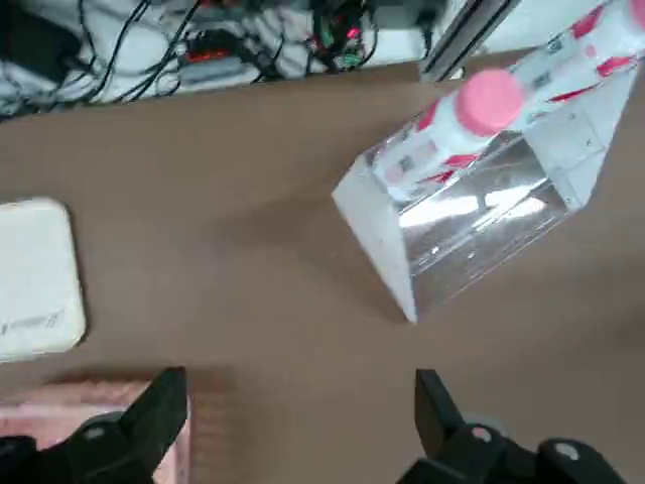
Q: The bottle at pixel 417,160 less wide than 1 in?
A: No.
Q: Range to the bottle at pixel 417,160, in inches?
A: That's 12.4 in.
